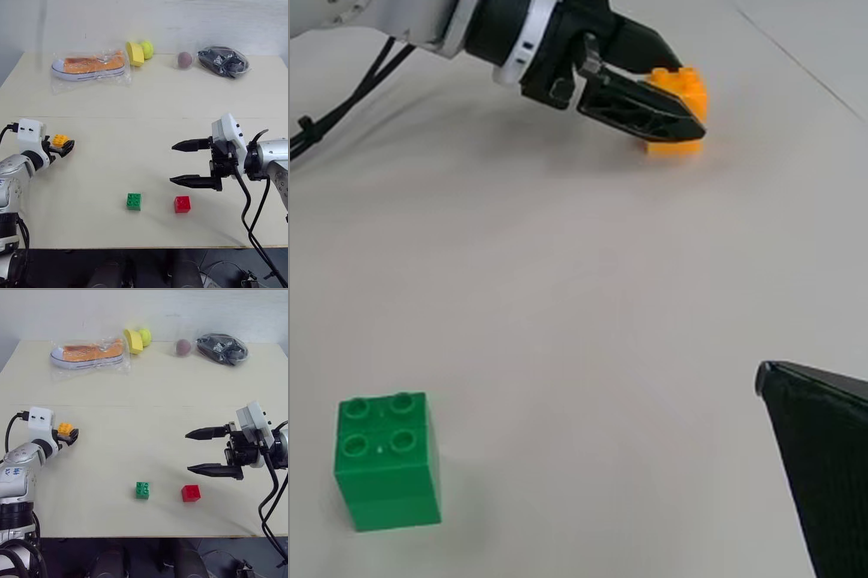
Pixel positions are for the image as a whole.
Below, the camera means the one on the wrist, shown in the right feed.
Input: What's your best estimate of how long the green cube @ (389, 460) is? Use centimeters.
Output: 4.6 cm
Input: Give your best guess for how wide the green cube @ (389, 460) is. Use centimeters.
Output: 3.2 cm
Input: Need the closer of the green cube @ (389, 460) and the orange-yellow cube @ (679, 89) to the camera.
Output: the green cube
